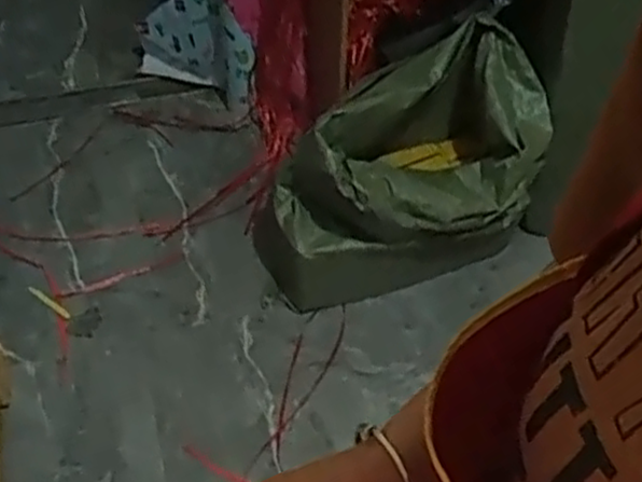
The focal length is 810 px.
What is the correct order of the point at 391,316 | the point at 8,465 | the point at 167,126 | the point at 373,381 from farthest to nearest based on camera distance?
the point at 167,126
the point at 391,316
the point at 373,381
the point at 8,465

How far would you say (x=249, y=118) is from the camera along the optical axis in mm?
2321

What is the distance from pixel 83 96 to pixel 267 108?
1.752 ft

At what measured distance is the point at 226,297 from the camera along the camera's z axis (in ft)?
5.79

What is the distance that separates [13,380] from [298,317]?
604mm

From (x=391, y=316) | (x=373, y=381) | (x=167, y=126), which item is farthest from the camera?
(x=167, y=126)

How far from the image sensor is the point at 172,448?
1.54 metres

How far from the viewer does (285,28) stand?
7.233 feet

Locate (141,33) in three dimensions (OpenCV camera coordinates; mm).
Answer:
(-519, -598, 2324)

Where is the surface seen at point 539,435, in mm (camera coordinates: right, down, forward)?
(70, 62, 261)

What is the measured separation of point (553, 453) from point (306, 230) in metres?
1.39

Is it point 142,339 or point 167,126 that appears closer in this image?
point 142,339

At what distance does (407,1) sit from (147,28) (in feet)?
2.60

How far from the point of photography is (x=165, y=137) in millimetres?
2194

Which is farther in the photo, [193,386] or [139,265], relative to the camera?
[139,265]

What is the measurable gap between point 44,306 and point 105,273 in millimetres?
157

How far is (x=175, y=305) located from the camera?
1903 millimetres

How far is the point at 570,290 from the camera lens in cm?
30.3

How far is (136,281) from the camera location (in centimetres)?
186.5

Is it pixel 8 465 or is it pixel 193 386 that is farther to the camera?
pixel 193 386

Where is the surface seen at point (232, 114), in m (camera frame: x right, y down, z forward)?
(-0.251, -0.356, 2.273)

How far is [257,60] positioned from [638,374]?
2073 mm

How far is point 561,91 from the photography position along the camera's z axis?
1.65m
